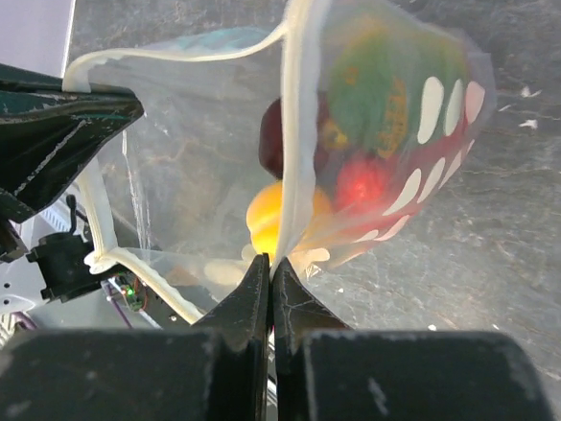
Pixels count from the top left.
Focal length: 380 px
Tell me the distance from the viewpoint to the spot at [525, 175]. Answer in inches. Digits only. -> 12.1
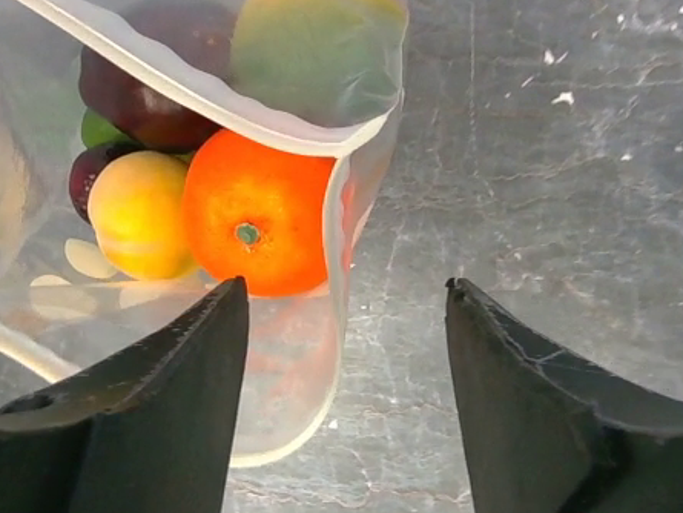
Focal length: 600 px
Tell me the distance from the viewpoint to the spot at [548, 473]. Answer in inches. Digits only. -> 2.9
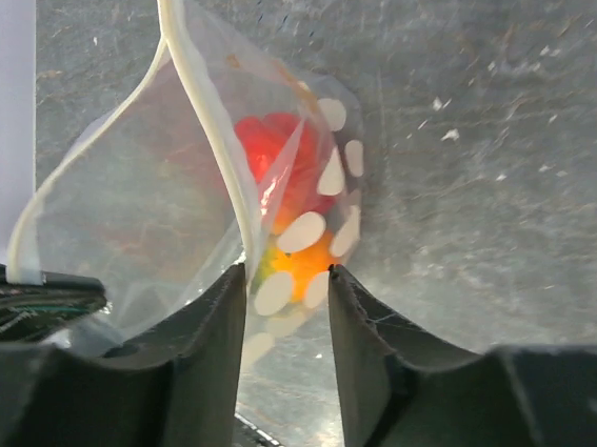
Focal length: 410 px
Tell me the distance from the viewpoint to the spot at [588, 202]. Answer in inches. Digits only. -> 10.4
